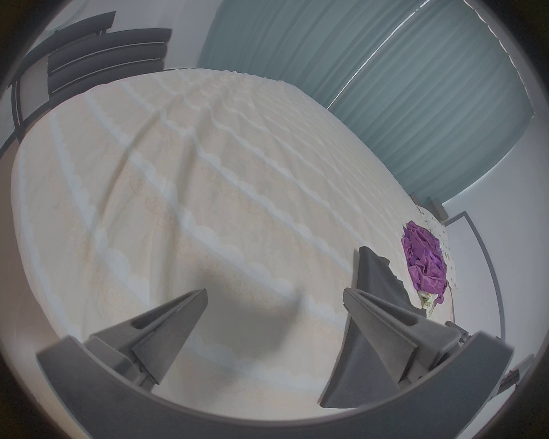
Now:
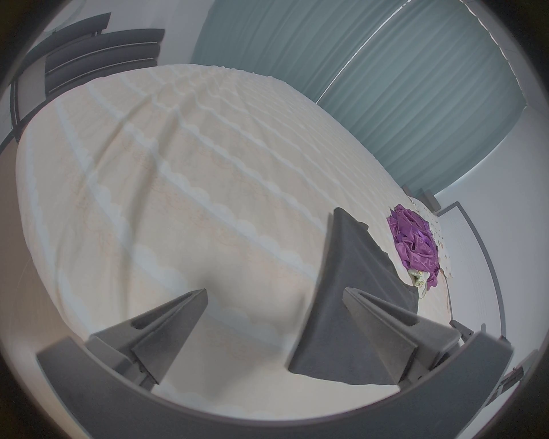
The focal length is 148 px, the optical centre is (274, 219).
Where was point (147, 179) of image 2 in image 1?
[169, 239]
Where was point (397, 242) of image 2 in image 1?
[410, 265]
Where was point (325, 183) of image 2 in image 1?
[349, 213]
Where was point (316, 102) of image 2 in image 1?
[327, 108]
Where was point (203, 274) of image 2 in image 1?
[248, 344]
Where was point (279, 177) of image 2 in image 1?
[308, 216]
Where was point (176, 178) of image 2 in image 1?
[203, 234]
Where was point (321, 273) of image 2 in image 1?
[348, 318]
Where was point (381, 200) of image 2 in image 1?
[395, 218]
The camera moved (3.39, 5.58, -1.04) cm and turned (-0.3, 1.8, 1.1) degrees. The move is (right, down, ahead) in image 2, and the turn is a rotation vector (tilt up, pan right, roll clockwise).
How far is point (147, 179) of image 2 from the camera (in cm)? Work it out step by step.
Same point in image 1: (169, 239)
Lens distortion: too large to triangulate
Estimated depth ≈ 11.3 cm
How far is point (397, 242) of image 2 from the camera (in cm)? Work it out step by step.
Same point in image 1: (410, 265)
Lens distortion: too large to triangulate
Estimated depth ≈ 34.7 cm
